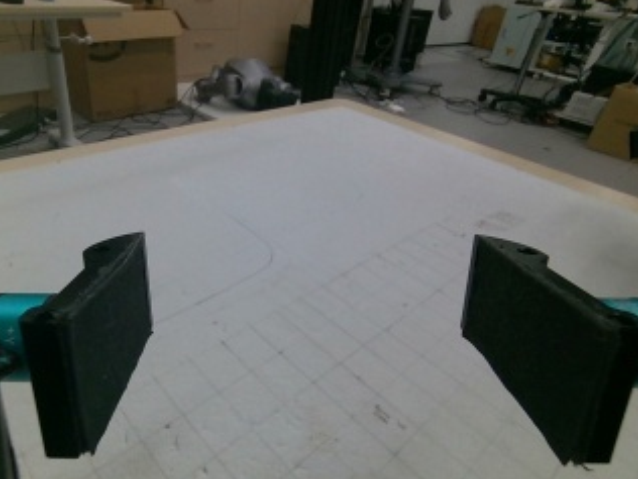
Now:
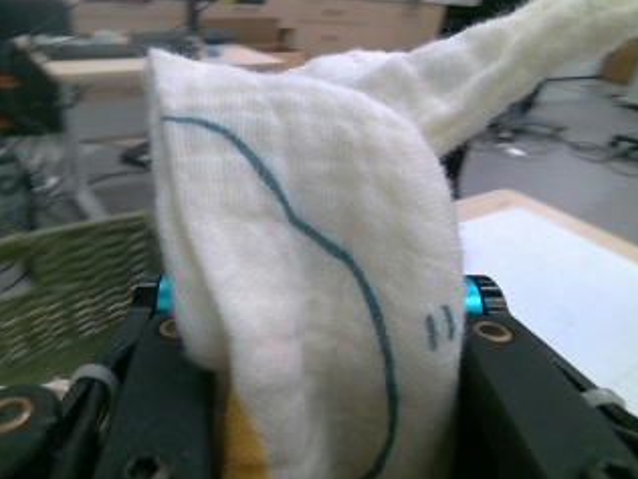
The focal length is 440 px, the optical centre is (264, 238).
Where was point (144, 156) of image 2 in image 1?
[0, 130]
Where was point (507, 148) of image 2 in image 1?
[389, 105]
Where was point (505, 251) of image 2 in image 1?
[313, 141]
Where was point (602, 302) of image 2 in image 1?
[409, 178]
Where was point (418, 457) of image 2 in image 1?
out of view
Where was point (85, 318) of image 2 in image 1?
out of view
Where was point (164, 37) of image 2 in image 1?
out of view
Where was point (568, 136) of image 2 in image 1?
[442, 92]
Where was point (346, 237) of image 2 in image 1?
out of view
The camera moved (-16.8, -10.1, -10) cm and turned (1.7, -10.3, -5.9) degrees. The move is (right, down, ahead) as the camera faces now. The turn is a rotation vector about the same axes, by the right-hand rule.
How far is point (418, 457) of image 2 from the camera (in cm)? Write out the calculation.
Match in image 1: out of view, so can't triangulate
Estimated depth: about 6.8 cm
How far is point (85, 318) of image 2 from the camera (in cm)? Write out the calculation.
Match in image 1: out of view, so can't triangulate
Estimated depth: about 36.9 cm
